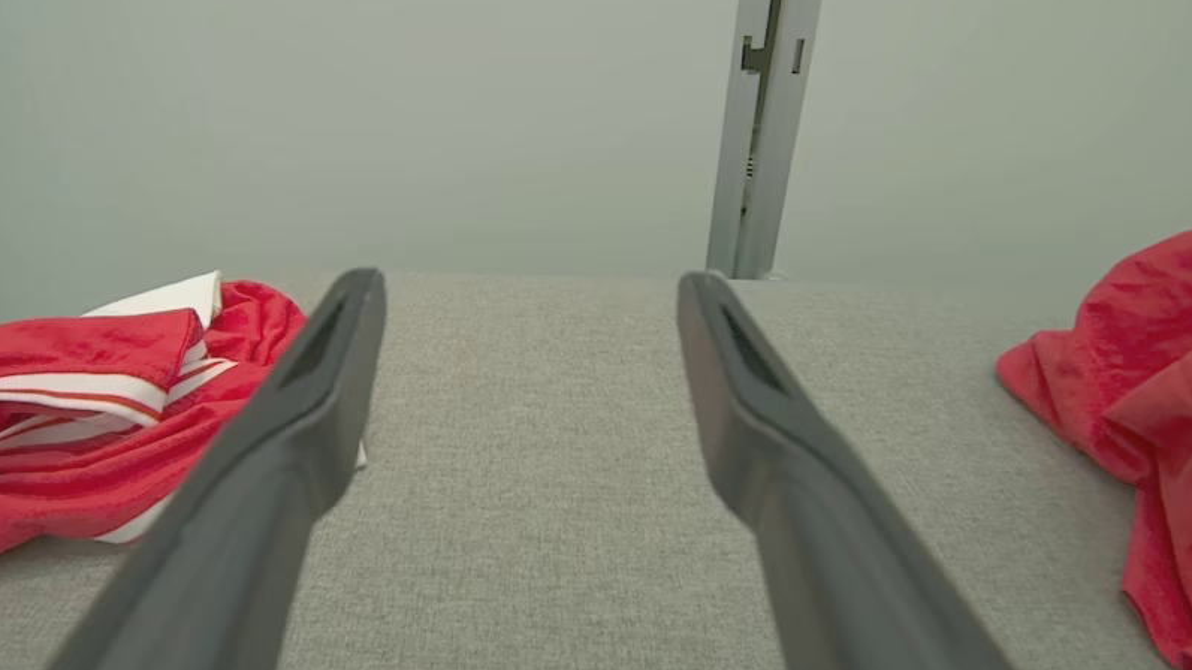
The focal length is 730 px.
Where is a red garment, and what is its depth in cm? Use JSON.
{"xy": [39, 423], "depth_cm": 28.1}
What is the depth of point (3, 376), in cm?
27.8
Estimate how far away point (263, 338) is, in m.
0.389
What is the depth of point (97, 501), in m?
0.276
